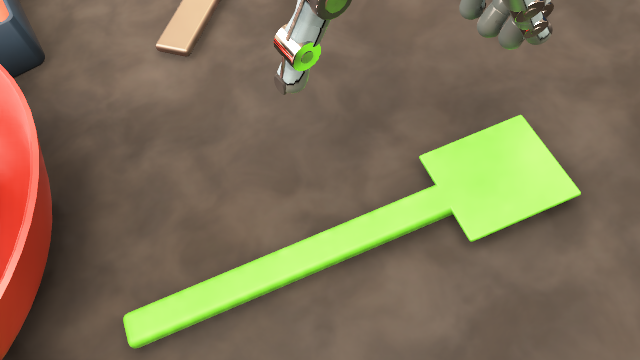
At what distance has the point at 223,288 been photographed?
33.0 centimetres

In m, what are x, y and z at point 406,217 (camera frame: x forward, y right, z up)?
(0.342, 0.054, -0.023)

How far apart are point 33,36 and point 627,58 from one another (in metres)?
0.461

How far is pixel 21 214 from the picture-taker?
13.85 inches

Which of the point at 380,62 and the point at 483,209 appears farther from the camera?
the point at 380,62

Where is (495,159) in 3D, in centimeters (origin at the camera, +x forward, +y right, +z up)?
(35.7, 11.4, 1.3)

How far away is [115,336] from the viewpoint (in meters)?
0.332

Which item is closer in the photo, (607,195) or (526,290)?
(526,290)

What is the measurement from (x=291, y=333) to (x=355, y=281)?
4.9 cm

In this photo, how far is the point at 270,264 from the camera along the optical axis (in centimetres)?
33.5

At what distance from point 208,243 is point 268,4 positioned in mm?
218

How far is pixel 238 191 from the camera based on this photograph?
1.227 feet

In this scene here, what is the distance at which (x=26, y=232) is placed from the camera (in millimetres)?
269

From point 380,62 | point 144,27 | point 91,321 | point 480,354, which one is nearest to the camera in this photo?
point 480,354

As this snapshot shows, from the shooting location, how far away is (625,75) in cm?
39.2

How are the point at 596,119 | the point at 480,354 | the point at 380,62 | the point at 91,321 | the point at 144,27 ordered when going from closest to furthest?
the point at 480,354
the point at 91,321
the point at 596,119
the point at 380,62
the point at 144,27

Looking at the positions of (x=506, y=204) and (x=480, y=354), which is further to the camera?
(x=506, y=204)

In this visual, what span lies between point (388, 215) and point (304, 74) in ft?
0.348

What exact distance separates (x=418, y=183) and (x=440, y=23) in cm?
14.7

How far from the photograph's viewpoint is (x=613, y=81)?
0.390 metres

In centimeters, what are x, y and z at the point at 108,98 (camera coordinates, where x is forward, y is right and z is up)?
(42.6, -16.5, 6.3)

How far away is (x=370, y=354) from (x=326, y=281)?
0.167 feet

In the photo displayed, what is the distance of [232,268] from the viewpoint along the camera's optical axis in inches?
13.65
